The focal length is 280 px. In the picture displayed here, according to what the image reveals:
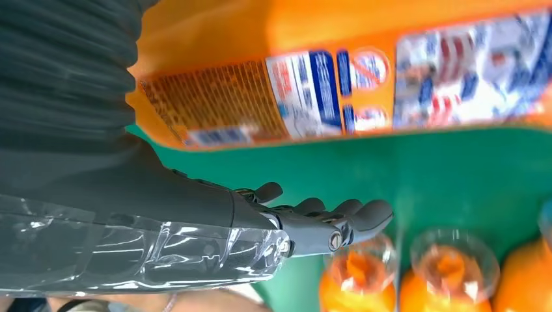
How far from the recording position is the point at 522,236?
0.649 ft

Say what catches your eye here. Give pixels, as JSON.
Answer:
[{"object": "bottle", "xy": [326, 72]}]
